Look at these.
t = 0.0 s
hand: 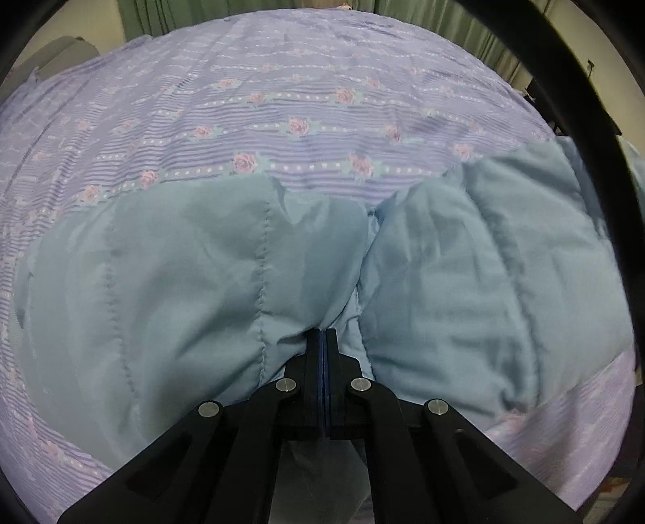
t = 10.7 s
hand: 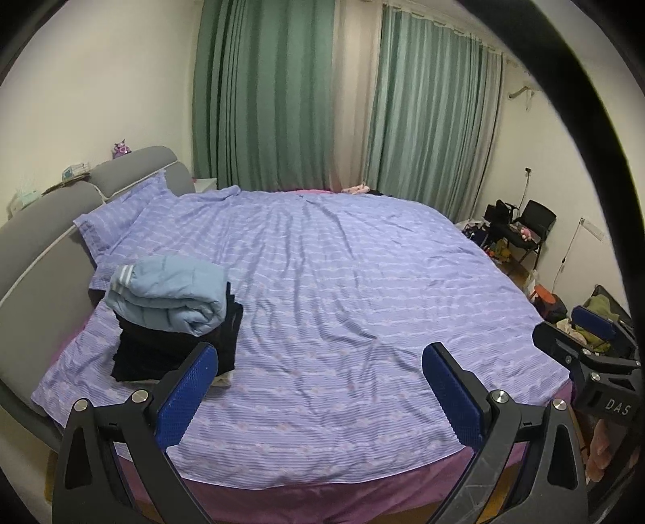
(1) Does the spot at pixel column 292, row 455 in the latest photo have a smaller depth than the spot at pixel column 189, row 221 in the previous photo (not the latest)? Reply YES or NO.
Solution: NO
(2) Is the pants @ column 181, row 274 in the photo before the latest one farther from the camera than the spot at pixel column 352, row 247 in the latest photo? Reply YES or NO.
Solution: NO
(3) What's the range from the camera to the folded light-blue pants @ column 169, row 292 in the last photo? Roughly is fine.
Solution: 404 mm
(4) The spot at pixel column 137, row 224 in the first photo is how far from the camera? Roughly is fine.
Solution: 80 mm
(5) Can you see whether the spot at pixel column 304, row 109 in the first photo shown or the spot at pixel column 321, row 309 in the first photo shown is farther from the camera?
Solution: the spot at pixel column 304, row 109 in the first photo shown
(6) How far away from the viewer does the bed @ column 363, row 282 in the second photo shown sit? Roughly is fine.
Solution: 855 mm
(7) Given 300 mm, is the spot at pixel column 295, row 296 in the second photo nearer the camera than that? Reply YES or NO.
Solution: NO
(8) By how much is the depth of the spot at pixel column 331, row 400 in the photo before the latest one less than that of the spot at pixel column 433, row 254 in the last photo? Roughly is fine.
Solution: 1015 mm
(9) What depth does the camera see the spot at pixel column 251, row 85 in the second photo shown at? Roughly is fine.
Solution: 1785 mm
